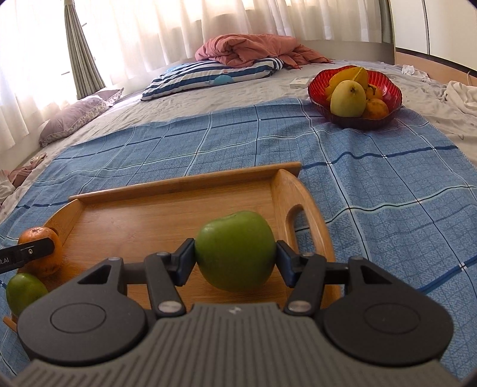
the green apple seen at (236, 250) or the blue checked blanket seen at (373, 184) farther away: the blue checked blanket
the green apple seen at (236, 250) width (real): 4.7 cm
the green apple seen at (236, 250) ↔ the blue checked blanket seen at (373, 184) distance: 20.3 cm
